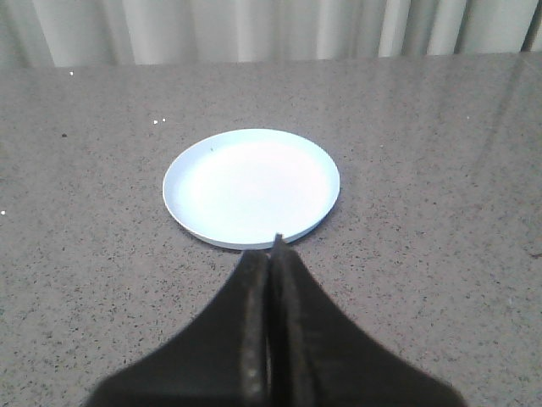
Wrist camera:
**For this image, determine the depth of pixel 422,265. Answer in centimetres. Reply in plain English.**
From the viewpoint of this photo, pixel 422,265 is 36.7cm away.

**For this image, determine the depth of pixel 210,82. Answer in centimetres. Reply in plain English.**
From the viewpoint of this photo, pixel 210,82 is 64.1cm away.

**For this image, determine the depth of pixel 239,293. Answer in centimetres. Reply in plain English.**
From the viewpoint of this photo, pixel 239,293 is 9.1cm away.

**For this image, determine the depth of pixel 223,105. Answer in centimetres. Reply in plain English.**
From the viewpoint of this photo, pixel 223,105 is 58.8cm away.

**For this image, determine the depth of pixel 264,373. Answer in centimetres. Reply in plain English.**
From the viewpoint of this photo, pixel 264,373 is 6.6cm away.

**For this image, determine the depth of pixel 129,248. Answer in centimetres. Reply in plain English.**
From the viewpoint of this photo, pixel 129,248 is 39.1cm away.

